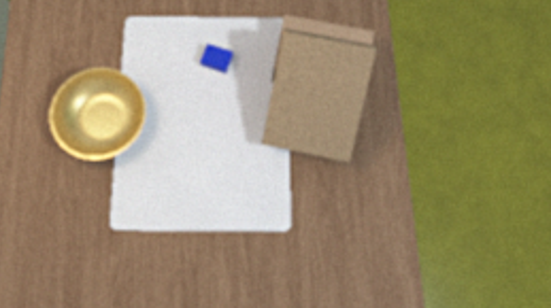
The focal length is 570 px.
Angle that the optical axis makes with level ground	76 degrees
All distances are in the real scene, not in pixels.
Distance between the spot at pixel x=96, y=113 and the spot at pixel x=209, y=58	6 in
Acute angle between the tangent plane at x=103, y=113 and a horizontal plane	0 degrees
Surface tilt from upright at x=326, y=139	57 degrees
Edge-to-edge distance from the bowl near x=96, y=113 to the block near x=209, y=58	3 in
